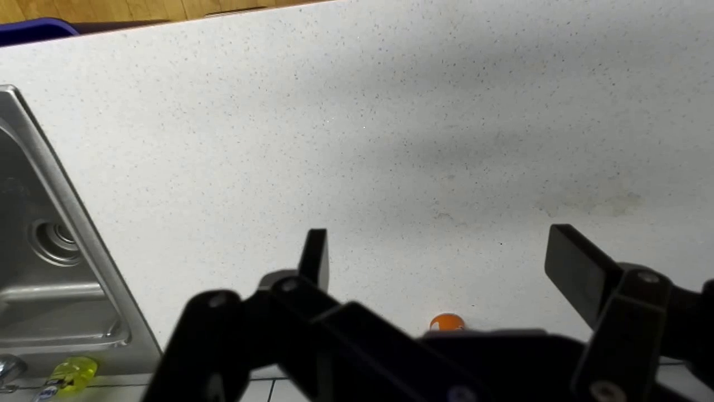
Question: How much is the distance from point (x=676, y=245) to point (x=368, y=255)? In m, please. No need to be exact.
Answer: 0.42 meters

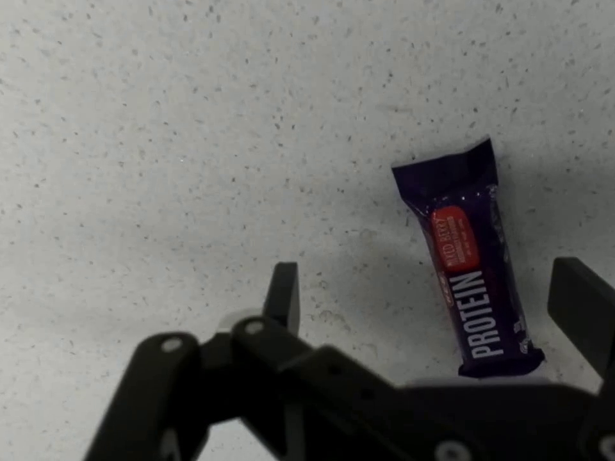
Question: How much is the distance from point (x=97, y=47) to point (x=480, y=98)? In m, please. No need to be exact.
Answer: 0.19 meters

